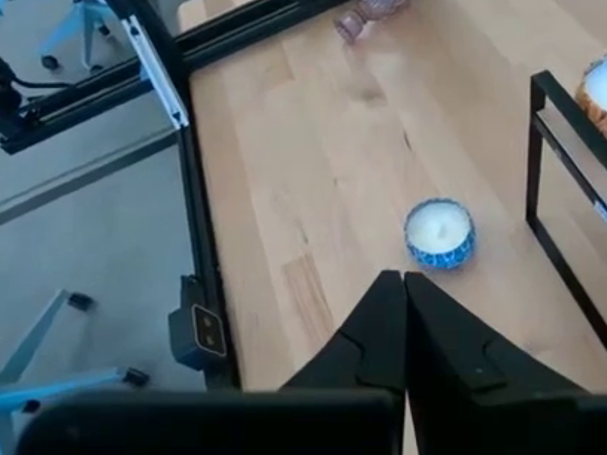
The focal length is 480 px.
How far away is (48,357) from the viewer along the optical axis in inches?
64.81

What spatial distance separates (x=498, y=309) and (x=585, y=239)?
3.91 inches

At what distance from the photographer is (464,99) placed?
20.34 inches

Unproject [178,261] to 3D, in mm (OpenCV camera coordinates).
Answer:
(-403, 111, 1651)

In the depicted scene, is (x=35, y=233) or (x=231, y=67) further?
(x=35, y=233)

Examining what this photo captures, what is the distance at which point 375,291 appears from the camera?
0.092 meters

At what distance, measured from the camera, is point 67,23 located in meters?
2.528

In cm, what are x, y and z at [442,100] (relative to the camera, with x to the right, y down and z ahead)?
(15.6, -14.3, 52.7)

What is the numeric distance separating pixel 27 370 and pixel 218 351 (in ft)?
4.859

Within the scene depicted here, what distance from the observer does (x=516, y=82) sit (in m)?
0.503

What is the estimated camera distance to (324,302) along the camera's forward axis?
18.05 inches

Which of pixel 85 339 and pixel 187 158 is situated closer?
pixel 187 158

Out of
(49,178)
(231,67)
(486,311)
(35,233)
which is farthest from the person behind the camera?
(49,178)

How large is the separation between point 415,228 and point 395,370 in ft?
1.228

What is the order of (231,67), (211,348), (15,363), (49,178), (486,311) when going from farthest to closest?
(49,178), (15,363), (231,67), (211,348), (486,311)

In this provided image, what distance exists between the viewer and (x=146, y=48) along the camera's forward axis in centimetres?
63.9

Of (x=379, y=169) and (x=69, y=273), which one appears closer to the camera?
(x=379, y=169)

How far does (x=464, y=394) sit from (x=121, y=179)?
205.6 centimetres

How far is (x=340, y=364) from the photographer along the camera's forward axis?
65mm

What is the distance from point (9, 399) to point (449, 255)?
144.1 centimetres

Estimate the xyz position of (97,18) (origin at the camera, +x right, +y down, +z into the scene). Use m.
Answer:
(-1.017, -1.043, 2.505)

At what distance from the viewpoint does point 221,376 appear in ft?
1.477

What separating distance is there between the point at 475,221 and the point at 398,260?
0.080m
